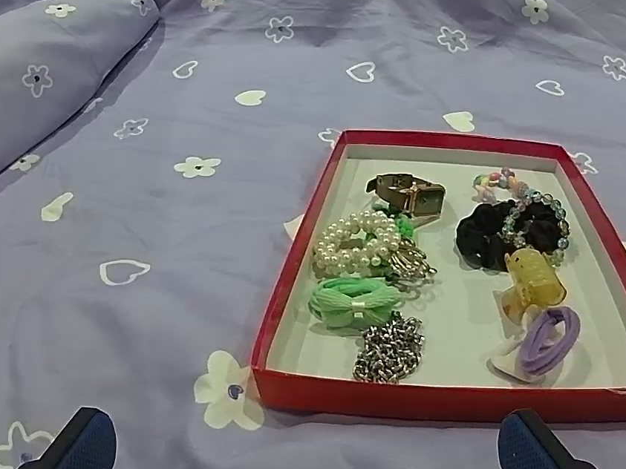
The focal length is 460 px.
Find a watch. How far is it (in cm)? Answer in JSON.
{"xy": [416, 197], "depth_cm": 31.8}
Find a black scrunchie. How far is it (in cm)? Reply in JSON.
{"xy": [478, 234], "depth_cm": 28.5}
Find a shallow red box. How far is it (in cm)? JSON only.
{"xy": [623, 371], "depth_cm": 20.2}
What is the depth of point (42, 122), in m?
0.477
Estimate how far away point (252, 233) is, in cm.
33.2
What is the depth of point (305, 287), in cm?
28.1
